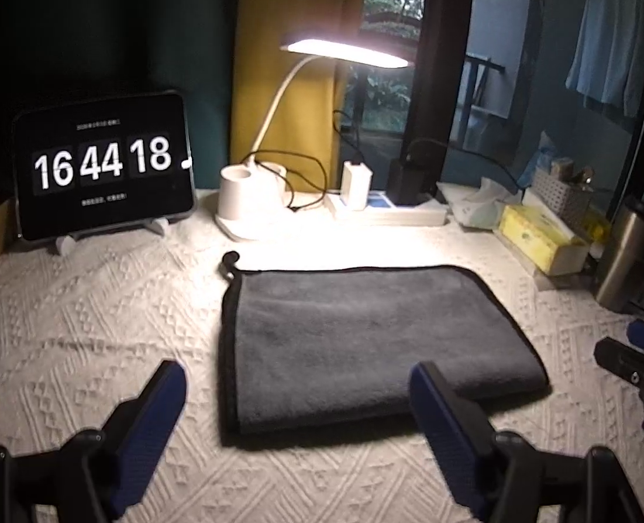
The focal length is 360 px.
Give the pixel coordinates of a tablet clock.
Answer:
(103,172)

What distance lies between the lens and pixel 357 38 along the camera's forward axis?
426mm

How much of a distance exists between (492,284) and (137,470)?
0.459m

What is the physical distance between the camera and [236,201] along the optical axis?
450 millimetres

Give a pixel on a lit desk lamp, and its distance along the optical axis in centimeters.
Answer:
[345, 55], 30.6 centimeters

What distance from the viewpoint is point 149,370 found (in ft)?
0.852

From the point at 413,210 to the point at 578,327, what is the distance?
0.301 metres

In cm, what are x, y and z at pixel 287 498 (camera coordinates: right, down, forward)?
(-2.0, 15.3, 19.4)

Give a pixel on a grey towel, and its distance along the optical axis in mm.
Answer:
(373, 341), 313 mm

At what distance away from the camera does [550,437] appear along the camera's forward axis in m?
0.244

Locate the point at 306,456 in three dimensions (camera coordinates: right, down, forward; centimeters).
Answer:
(-0.9, 13.5, 22.4)

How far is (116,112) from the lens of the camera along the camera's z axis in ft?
1.290

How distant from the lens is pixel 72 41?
1.099 ft

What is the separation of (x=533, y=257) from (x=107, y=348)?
529 millimetres

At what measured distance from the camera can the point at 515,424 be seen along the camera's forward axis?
0.847 ft

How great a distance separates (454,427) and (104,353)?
0.289m

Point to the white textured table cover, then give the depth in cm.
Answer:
(121, 330), 28.8 cm

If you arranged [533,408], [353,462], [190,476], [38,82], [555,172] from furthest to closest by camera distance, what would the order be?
1. [555,172]
2. [38,82]
3. [533,408]
4. [353,462]
5. [190,476]

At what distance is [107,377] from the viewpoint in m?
0.243

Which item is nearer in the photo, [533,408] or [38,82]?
[533,408]

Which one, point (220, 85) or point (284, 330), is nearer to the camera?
point (284, 330)
